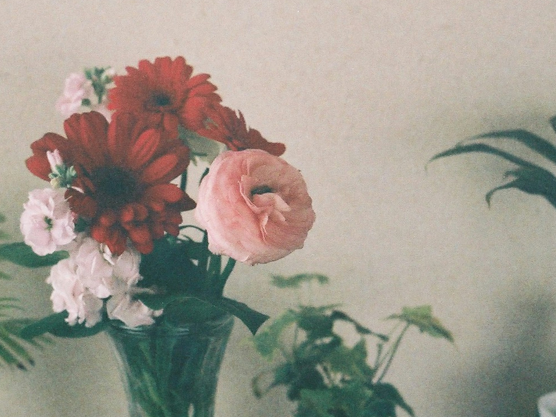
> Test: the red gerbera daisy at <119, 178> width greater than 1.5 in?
yep
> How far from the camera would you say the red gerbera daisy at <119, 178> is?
21.0 in
